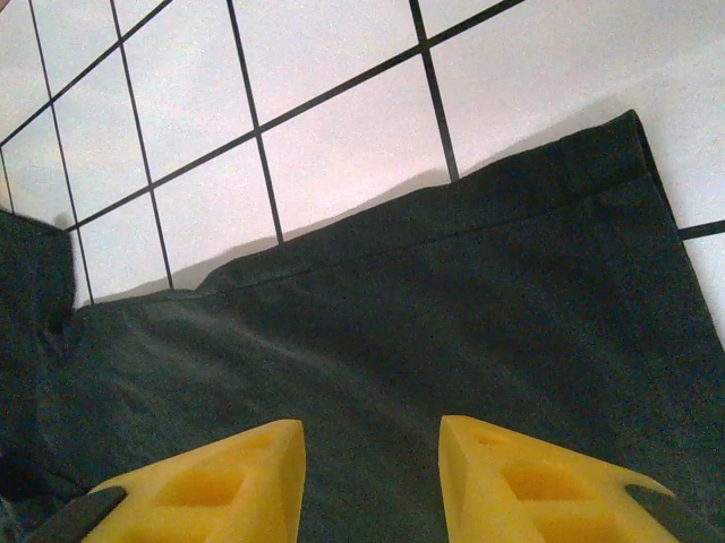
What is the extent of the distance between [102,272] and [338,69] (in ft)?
0.78

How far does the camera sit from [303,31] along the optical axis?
21.9 cm

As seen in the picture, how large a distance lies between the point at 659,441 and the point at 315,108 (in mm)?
200

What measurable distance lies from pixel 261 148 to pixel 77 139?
18.7 centimetres

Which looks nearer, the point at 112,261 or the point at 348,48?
the point at 348,48

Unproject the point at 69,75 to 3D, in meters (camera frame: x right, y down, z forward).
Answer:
(-0.218, -0.150, 0.330)

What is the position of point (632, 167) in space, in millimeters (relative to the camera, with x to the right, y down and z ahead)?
(93, -37, 153)

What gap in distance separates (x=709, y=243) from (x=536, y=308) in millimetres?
59

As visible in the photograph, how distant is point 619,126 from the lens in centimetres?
15.3

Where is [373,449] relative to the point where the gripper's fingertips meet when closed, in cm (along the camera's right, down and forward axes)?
(0.3, 5.0, 12.5)

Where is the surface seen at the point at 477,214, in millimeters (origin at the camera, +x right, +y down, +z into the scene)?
(47, -25, 181)

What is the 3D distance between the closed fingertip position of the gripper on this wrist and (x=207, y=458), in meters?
0.04

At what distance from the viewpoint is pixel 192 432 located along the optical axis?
28.9 centimetres

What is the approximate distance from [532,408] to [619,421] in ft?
0.10

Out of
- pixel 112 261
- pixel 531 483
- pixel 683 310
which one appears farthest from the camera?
pixel 112 261

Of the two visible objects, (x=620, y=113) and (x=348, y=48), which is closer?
(x=620, y=113)

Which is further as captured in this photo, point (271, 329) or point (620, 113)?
point (271, 329)

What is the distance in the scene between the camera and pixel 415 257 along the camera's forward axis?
197 mm

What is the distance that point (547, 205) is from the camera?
6.61 inches

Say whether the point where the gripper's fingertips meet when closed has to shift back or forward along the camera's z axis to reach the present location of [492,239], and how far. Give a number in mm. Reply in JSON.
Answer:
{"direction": "forward", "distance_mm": 86}

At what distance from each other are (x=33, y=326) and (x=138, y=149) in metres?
0.21

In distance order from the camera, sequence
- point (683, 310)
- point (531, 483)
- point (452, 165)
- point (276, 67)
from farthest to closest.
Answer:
point (276, 67), point (452, 165), point (683, 310), point (531, 483)

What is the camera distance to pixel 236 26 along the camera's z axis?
24.1cm

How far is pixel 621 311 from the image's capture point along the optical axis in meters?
0.16

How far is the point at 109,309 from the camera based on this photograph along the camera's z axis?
326 mm

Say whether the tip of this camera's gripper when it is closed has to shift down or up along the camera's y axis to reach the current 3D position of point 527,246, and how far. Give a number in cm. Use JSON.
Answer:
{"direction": "up", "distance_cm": 4.6}

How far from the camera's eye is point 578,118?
0.16 m
